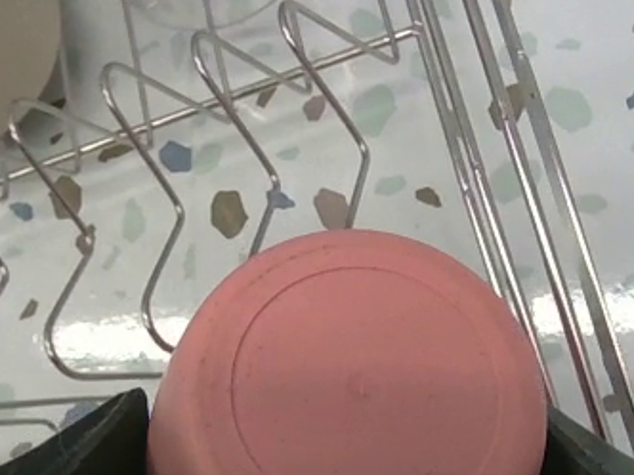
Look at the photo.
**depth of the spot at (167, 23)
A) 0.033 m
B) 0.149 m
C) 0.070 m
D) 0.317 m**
D) 0.317 m

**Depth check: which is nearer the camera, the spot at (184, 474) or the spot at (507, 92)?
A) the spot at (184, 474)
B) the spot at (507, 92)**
A) the spot at (184, 474)

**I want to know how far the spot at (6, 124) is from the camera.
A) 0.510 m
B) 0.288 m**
B) 0.288 m

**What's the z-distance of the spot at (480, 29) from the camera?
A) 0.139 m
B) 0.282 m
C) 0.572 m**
B) 0.282 m

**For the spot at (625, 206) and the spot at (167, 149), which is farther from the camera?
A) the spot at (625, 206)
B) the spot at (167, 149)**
B) the spot at (167, 149)

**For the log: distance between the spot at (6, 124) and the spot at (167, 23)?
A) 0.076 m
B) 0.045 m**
A) 0.076 m

